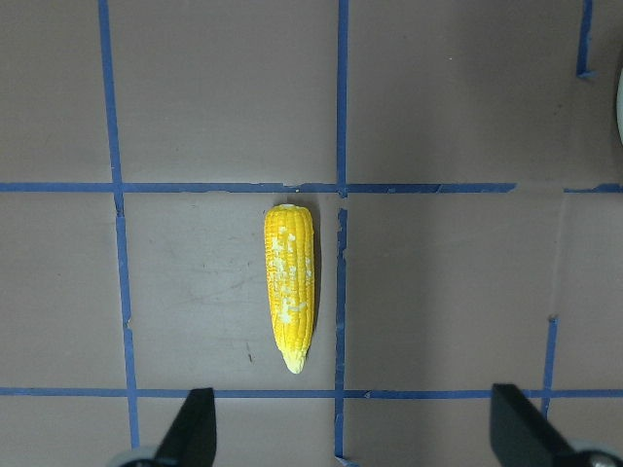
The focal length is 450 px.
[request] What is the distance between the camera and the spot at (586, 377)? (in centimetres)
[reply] I'd say 51.9 centimetres.
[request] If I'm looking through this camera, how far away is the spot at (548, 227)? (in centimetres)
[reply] The spot at (548, 227) sits about 48.7 centimetres away.
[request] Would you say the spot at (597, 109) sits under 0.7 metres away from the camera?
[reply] Yes
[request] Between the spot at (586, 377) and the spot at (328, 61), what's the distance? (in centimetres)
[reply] 45.9 centimetres or so.
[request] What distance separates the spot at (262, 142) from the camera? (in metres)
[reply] That's 0.471 metres.
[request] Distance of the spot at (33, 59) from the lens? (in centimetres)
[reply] Somewhere near 45.5 centimetres.
